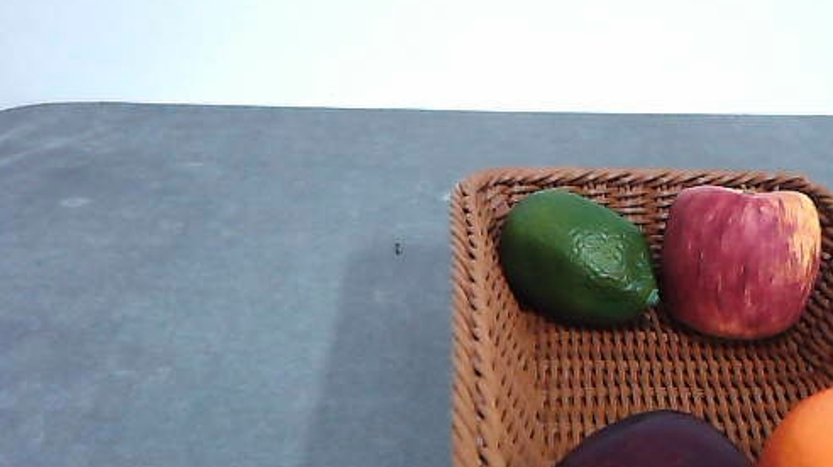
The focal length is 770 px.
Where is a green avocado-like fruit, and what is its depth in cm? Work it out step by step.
Location: (574, 258)
Edge pixels: (504, 225), (656, 301)
Apparent size = sqrt((656 - 504)**2 + (301 - 225)**2) = 170 px
True size ~ 8.1 cm
Distance from the camera = focal length * true size / apparent size = 770 * 8.1 / 170 = 36.7 cm
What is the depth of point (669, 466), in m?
0.206
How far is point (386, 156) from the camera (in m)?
0.594
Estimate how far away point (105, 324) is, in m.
0.380
